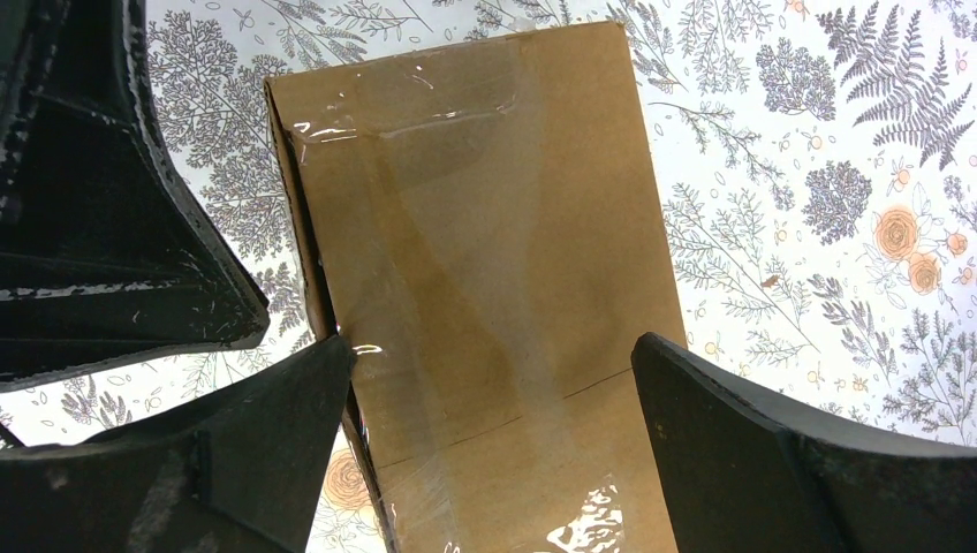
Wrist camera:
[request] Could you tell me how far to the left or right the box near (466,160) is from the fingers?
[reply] 0.7 cm left
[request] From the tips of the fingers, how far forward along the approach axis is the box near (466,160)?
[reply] 4.3 cm
